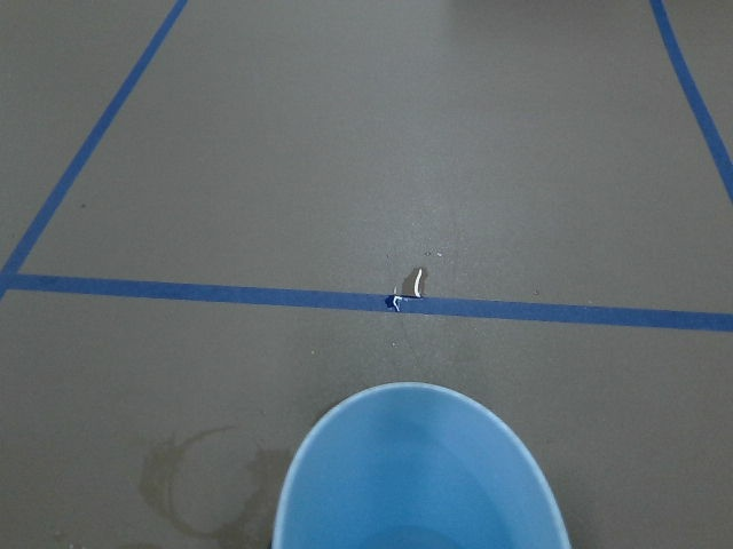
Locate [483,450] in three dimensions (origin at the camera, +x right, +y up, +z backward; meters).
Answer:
(0.037, -0.056, -0.165)

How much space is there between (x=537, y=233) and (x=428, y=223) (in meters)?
0.059

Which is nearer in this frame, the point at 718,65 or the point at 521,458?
the point at 521,458

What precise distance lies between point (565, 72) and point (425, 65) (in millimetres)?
99

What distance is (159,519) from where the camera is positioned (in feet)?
0.684

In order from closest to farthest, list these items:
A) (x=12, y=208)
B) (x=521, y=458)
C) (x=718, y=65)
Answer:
1. (x=521, y=458)
2. (x=12, y=208)
3. (x=718, y=65)

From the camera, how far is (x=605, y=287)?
0.267 meters

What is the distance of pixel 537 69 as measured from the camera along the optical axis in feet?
1.245

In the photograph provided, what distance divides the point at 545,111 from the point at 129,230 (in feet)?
0.890

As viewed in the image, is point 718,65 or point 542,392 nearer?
point 542,392

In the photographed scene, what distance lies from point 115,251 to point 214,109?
0.129 m

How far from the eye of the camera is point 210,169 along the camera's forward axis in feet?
1.077

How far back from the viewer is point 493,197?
12.06 inches

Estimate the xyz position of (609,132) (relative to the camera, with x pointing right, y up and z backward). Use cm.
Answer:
(15.5, 9.0, -33.7)

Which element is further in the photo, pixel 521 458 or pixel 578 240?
pixel 578 240

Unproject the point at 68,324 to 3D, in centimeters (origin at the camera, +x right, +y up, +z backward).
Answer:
(-15.0, -2.6, -26.4)

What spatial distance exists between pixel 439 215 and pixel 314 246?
0.239 feet

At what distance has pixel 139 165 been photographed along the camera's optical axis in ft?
1.091

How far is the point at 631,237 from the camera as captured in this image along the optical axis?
0.285m

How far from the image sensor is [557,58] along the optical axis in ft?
1.268

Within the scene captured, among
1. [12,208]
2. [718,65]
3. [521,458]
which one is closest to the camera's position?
[521,458]

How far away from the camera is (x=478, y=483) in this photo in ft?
0.557

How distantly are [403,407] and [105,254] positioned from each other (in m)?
0.207
